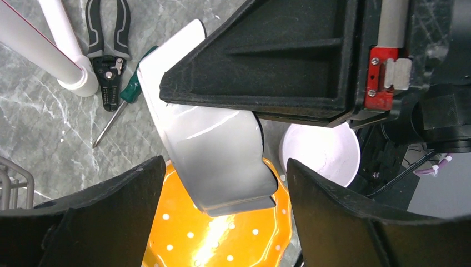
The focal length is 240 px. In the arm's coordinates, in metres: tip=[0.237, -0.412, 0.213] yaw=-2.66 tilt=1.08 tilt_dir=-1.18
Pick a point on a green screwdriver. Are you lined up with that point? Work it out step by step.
Green screwdriver: pixel (131, 89)
Going straight down, the gripper lands at: (225, 163)
Gap right in the image ≈ -0.104 m
Gap up in the image ≈ 0.105 m
Image right, in the arm's axes = (cos(yaw), sin(yaw)) = (cos(-2.66), sin(-2.66)) = (-0.886, -0.463)
Image up, in the arm's axes = (-sin(yaw), cos(yaw)) = (0.463, -0.886)
Move = gap right × image right + gap up × image up = -0.104 × (-0.886, -0.463) + 0.105 × (0.463, -0.886) = (0.141, -0.045) m
New position = tip + move = (0.237, -0.412) + (0.141, -0.045) = (0.378, -0.457) m
Distance to move = √(0.141² + (-0.045)²) = 0.148 m
Lined up (within 0.02 m)? 0.148 ≥ 0.02, so no
